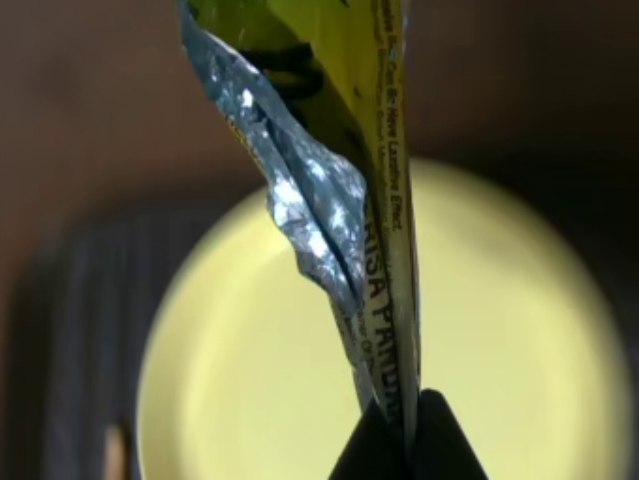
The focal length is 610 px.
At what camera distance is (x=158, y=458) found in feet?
0.872

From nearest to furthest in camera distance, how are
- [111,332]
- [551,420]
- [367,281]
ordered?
[367,281], [551,420], [111,332]

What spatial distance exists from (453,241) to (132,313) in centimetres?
15.7

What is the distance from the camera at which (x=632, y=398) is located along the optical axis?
0.224 m

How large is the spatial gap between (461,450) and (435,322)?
7.15 inches

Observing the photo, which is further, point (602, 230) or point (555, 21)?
point (555, 21)

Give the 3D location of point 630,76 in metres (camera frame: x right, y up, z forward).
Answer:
(0.137, 0.072, 0.252)

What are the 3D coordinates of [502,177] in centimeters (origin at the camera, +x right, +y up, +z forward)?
(8.1, 2.7, 26.0)

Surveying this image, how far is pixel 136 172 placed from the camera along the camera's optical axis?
0.326m

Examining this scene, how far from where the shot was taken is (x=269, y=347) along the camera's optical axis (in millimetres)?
274

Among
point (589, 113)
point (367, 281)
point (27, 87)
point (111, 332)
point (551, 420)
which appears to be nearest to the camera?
point (367, 281)

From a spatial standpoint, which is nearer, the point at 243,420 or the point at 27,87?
the point at 243,420

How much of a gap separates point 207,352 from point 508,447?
0.440 feet

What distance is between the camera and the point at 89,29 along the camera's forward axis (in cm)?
36.0

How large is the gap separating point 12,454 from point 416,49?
0.269 metres

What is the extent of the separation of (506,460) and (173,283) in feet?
0.556

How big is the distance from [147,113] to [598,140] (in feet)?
0.745

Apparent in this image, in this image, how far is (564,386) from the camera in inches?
8.84

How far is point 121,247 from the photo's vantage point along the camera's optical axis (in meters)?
0.314

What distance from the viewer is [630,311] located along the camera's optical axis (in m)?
0.231

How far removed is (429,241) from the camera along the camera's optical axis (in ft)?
0.847

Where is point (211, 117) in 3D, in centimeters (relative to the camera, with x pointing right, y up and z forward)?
(-5.4, 6.3, 32.0)

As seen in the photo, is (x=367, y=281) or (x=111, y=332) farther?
(x=111, y=332)
